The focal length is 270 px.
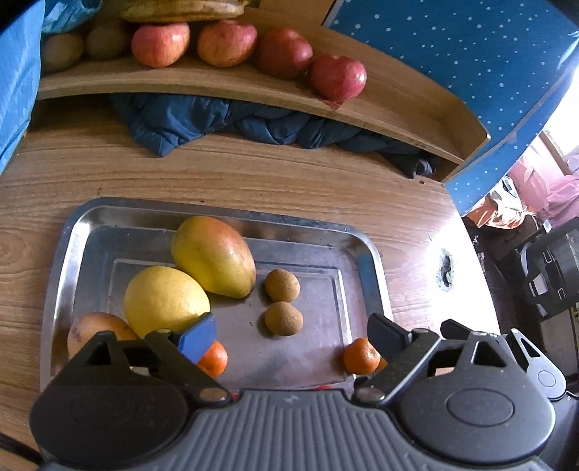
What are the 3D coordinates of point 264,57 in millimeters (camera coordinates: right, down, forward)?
(-32, -221, 249)

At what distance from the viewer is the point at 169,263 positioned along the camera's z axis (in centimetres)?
20.7

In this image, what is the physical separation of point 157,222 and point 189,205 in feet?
0.103

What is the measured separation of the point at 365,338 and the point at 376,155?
0.966 feet

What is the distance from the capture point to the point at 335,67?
0.251 meters

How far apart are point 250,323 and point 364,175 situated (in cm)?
25.4

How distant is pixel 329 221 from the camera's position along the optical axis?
0.954 ft

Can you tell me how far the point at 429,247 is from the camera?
338 millimetres

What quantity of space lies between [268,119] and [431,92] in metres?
0.305

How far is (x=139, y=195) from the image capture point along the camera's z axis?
0.732 ft

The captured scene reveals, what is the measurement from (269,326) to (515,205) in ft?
6.488

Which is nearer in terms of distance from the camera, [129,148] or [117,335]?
[117,335]

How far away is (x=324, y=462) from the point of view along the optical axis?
0.128 feet

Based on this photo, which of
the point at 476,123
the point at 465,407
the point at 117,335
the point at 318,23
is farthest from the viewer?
the point at 476,123

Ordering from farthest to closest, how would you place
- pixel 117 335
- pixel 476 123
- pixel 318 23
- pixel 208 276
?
pixel 476 123 → pixel 318 23 → pixel 208 276 → pixel 117 335

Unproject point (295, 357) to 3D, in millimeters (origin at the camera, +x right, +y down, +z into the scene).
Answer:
(3, 89, 211)

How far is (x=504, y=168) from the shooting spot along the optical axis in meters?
0.450

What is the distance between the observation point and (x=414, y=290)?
0.293 metres

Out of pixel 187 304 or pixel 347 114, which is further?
pixel 347 114

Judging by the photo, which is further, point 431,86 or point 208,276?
point 431,86

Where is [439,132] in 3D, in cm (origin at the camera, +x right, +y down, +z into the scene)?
(26.1, -20.9, 39.0)

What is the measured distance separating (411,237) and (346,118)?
0.175 m

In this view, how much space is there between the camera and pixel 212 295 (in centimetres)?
20.9
